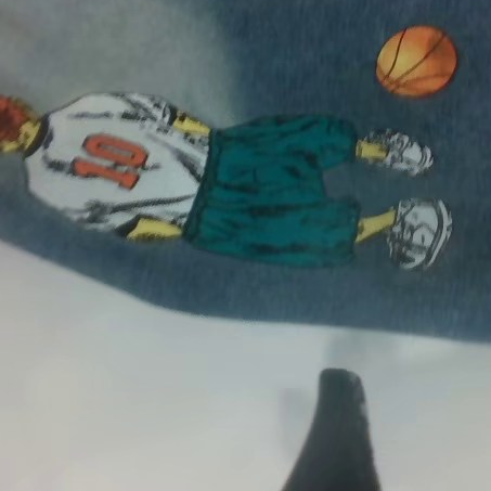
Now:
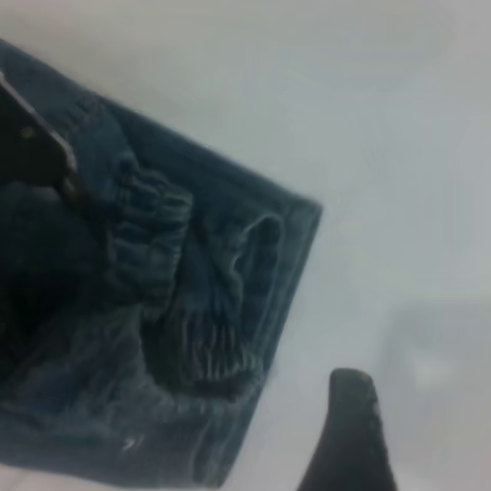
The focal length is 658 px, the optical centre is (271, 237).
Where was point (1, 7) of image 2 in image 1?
out of view
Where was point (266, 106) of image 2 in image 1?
out of view
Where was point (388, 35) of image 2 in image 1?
out of view
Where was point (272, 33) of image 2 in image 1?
out of view
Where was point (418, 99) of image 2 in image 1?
out of view
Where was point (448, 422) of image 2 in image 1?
out of view
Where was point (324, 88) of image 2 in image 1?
out of view
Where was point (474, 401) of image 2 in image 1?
out of view
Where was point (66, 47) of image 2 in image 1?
out of view
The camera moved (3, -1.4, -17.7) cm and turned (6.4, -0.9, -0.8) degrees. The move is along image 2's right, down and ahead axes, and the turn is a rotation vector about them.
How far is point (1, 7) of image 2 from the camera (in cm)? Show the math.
Match in image 1: out of view, so can't triangulate
Depth by eye ≈ 49.4 cm
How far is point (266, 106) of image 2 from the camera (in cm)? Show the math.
Match in image 1: out of view, so can't triangulate
Depth by eye ≈ 46.4 cm
